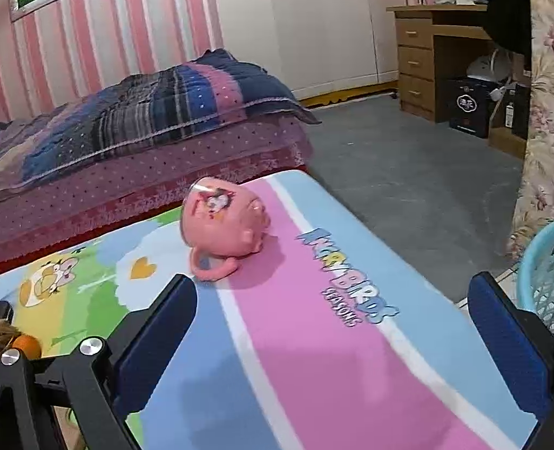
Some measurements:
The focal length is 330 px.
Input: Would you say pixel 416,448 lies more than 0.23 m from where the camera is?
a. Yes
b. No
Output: b
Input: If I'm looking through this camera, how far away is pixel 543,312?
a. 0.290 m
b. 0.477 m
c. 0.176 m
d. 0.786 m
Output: a
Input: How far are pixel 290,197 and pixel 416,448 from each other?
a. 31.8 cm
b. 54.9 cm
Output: a
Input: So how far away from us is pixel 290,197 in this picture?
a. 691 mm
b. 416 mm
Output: b
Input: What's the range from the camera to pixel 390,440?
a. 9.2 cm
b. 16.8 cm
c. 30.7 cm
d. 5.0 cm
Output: b
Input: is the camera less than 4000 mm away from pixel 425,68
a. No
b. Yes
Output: b
